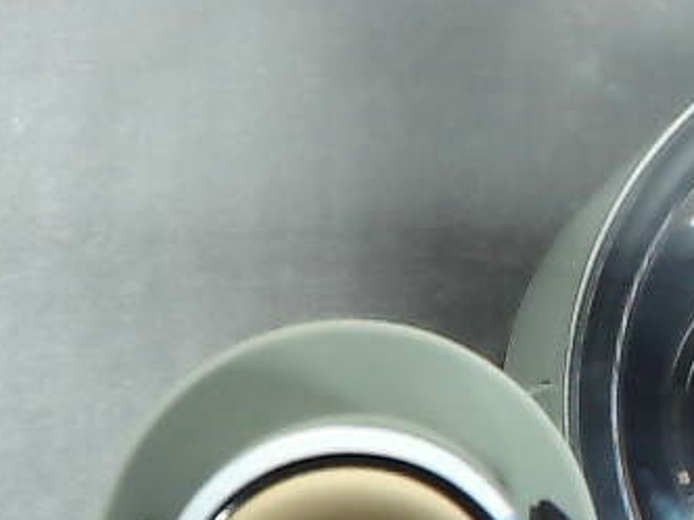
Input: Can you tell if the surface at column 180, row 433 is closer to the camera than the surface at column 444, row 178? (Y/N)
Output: Y
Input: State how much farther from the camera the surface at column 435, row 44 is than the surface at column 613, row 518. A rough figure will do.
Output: 174mm.
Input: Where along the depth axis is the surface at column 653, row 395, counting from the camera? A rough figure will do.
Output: 342mm, roughly.
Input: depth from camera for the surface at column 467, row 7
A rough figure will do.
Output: That's 433mm.
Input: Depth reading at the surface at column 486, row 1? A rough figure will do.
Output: The surface at column 486, row 1 sits about 433mm away.
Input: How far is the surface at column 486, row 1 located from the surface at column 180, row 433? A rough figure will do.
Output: Just about 348mm.
